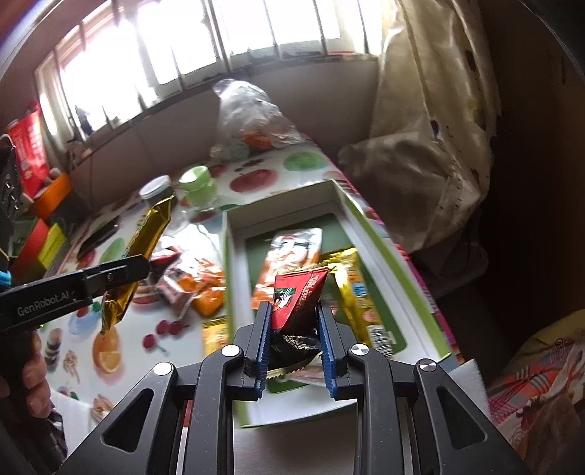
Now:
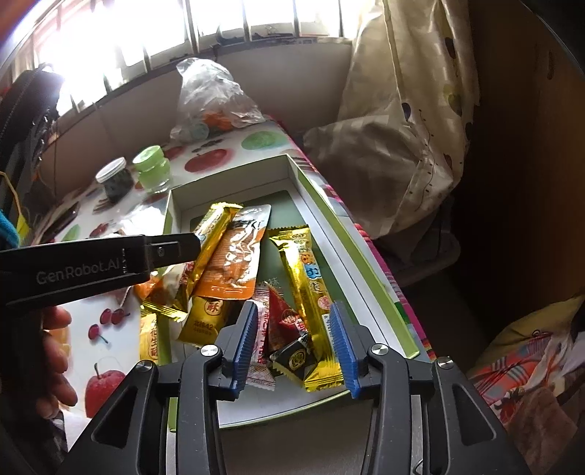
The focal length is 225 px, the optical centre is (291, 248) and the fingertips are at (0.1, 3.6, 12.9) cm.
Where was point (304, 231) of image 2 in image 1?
[351, 251]
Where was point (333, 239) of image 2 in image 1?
[378, 260]
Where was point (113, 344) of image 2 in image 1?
[171, 352]
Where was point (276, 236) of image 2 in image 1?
[328, 259]
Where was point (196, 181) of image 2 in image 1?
[248, 204]
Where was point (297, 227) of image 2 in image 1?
[345, 248]
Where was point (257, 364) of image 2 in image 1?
[319, 365]
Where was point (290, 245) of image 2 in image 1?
[338, 268]
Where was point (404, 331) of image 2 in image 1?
[440, 338]
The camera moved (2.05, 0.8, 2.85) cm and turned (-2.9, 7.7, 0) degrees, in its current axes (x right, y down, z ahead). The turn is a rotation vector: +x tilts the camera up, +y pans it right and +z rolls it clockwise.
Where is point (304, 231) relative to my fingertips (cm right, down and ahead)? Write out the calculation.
In image 1: (351, 251)
Lens distortion: too large to triangulate
Estimated depth ≈ 19.4 cm
Right of the camera = (x - centre x) · depth / focal length = (304 - 291) · 19.4 / 225 = 1.1 cm
Down from the camera = (y - centre y) · depth / focal length = (231 - 248) · 19.4 / 225 = -1.5 cm
From the fingertips = (right, down, depth) - fingertips = (1.1, -1.5, 19.4) - (0.1, 3.6, 12.9) = (1.0, -5.1, 6.5) cm
Is that point where the fingertips would close? no
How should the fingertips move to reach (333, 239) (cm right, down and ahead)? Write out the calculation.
In image 1: (378, 260)
Lens distortion: too large to triangulate
Estimated depth ≈ 19.1 cm
Right of the camera = (x - centre x) · depth / focal length = (333 - 291) · 19.1 / 225 = 3.6 cm
Down from the camera = (y - centre y) · depth / focal length = (239 - 248) · 19.1 / 225 = -0.8 cm
From the fingertips = (right, down, depth) - fingertips = (3.6, -0.8, 19.1) - (0.1, 3.6, 12.9) = (3.5, -4.4, 6.2) cm
Is that point where the fingertips would close? no
